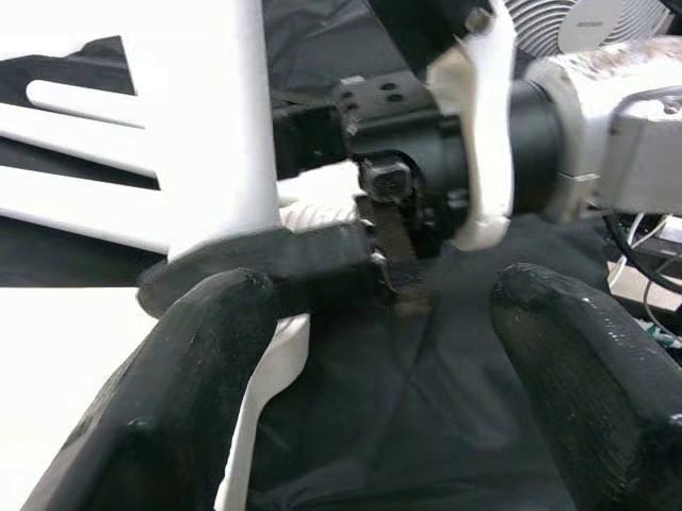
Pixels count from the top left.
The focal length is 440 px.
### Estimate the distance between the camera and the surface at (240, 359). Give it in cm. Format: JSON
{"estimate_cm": 7.7}

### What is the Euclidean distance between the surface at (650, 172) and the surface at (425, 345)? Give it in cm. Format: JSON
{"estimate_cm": 12.4}

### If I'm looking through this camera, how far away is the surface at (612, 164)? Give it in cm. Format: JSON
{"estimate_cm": 14.0}

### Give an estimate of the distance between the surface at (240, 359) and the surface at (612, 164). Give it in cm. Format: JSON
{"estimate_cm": 13.1}

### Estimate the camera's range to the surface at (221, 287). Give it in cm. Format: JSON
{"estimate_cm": 8.2}

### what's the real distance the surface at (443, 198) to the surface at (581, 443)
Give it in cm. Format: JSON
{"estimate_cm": 8.1}

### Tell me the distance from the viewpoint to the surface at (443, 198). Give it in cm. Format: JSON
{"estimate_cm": 13.2}

